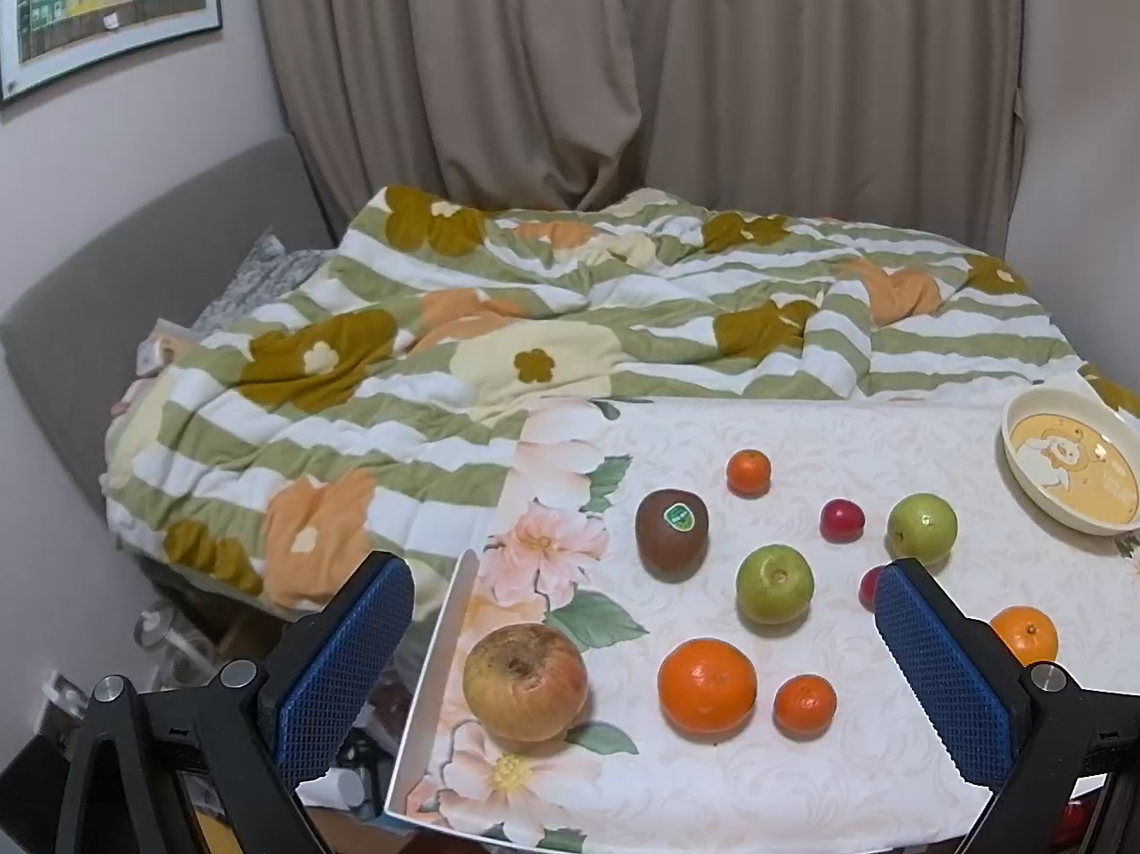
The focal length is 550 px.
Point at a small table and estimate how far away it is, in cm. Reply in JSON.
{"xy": [740, 791], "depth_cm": 25.3}
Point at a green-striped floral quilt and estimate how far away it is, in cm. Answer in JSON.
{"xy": [562, 321], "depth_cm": 92.3}
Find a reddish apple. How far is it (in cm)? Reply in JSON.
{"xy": [524, 682], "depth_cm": 25.7}
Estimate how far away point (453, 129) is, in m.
1.282
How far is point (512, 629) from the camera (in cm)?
29.5
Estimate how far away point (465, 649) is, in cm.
32.6
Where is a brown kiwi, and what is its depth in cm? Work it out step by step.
Position in the image: (671, 531)
Endpoints: (635, 536), (709, 536)
Size in the image = 709 - 635 = 74 px
True size ≈ 5.1 cm
Depth = focal length * true size / size in the image = 550 * 5.1 / 74 = 37.9 cm
